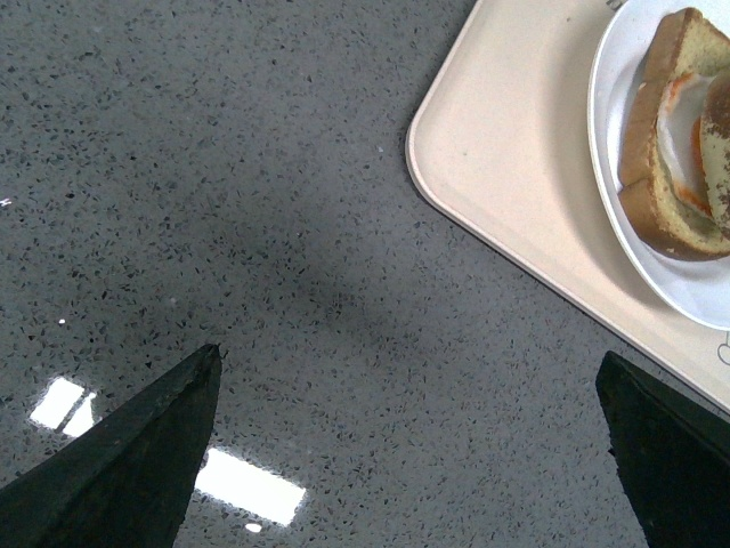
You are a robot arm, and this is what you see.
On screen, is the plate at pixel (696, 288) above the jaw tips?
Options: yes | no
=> yes
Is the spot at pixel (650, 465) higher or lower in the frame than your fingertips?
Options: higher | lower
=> lower
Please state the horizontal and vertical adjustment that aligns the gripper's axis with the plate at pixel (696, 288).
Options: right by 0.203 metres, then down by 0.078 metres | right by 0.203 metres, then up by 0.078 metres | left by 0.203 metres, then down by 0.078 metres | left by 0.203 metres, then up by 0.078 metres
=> right by 0.203 metres, then down by 0.078 metres
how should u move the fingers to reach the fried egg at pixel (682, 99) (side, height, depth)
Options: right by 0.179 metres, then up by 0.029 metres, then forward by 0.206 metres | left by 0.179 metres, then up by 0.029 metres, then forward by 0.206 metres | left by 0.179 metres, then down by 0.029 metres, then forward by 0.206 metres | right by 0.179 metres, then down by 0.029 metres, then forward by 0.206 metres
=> right by 0.179 metres, then up by 0.029 metres, then forward by 0.206 metres
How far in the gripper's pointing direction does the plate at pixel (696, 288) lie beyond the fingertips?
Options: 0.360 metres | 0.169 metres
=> 0.169 metres
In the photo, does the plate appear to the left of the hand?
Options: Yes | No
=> No
